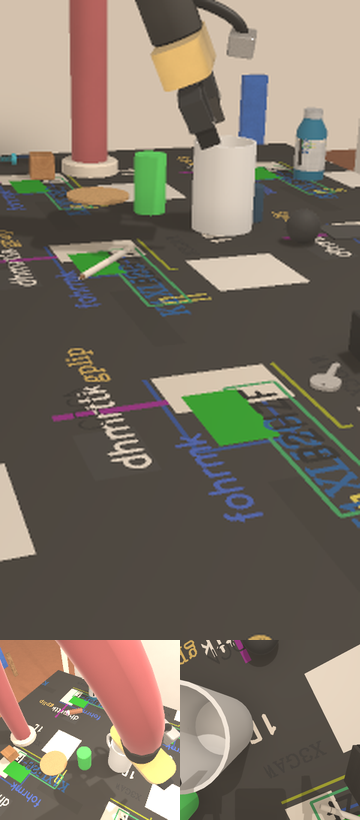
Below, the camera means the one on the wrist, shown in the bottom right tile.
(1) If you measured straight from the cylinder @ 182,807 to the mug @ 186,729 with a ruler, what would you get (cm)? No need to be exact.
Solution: 9 centimetres
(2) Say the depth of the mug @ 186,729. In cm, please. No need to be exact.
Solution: 20 centimetres
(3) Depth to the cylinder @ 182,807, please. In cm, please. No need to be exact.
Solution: 20 centimetres
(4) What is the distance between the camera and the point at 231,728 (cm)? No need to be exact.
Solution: 12 centimetres
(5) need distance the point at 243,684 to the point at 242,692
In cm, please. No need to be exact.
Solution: 1 centimetre
